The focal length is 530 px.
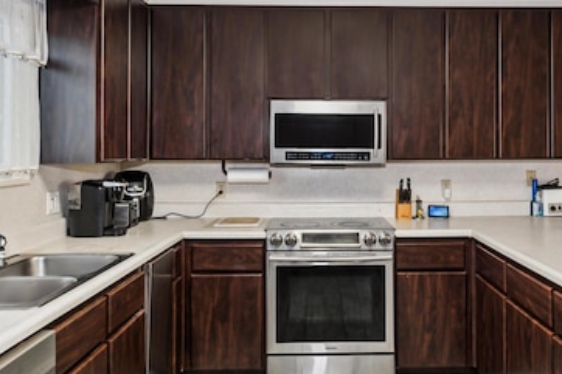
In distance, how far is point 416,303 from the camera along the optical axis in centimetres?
304

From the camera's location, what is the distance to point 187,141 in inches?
133

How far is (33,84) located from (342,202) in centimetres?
197

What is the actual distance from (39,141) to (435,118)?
224 cm

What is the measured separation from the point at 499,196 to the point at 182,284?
2153mm

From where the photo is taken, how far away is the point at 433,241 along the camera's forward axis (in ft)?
9.93

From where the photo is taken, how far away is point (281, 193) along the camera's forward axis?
366 cm

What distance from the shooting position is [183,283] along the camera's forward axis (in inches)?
123

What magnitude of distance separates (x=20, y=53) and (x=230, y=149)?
1.32 metres

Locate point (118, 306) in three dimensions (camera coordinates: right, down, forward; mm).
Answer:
(-631, 466, 2204)

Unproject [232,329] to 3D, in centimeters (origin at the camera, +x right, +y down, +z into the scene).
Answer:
(-27, 81, 313)

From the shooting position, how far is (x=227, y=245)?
311 cm

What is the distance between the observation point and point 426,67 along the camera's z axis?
323 cm

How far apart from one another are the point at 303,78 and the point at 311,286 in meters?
1.28

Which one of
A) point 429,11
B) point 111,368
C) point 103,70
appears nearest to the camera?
point 111,368

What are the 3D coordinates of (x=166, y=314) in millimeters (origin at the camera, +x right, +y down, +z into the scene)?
(-579, 652, 2869)

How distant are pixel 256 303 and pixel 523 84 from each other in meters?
2.13

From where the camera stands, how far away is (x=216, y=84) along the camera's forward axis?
334 cm

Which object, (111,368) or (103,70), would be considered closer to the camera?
(111,368)

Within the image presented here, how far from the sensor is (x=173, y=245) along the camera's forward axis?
2.95m

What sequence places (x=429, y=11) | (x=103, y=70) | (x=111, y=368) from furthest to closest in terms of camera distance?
(x=429, y=11), (x=103, y=70), (x=111, y=368)

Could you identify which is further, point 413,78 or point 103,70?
point 413,78
